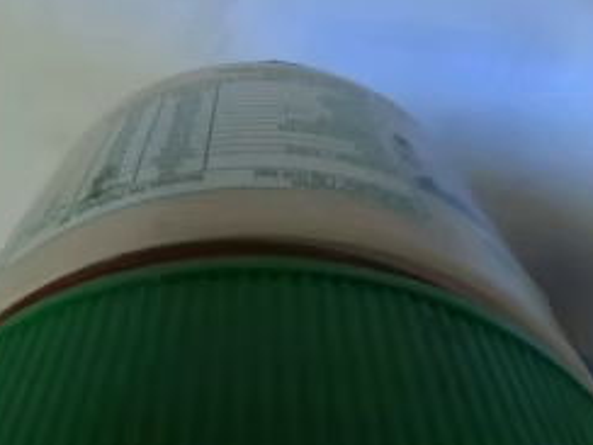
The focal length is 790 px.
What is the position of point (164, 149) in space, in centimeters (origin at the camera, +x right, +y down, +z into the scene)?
(-1.5, -0.8, 8.9)

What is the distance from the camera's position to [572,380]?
7.5 cm

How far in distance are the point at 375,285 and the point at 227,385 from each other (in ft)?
0.06

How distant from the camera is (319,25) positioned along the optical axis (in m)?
0.14

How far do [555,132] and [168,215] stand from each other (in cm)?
9.9

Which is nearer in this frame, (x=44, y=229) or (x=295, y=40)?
(x=44, y=229)

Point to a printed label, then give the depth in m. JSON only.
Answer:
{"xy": [239, 154], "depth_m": 0.086}

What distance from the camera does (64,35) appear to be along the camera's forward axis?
157 mm

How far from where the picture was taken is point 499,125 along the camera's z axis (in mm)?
153

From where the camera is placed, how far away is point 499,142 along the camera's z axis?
0.16 metres

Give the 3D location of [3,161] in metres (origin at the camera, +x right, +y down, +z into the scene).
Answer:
(-0.074, -0.015, 0.192)

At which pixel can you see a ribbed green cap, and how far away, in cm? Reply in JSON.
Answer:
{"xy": [251, 409], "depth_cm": 5.7}

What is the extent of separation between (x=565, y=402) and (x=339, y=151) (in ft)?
0.11

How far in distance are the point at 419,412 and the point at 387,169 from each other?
0.04 metres

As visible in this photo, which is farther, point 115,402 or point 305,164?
point 305,164

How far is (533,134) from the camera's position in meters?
0.15

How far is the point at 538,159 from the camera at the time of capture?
0.16 metres

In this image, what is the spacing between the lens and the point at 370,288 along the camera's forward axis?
0.07 meters

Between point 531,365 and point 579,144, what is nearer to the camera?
point 531,365
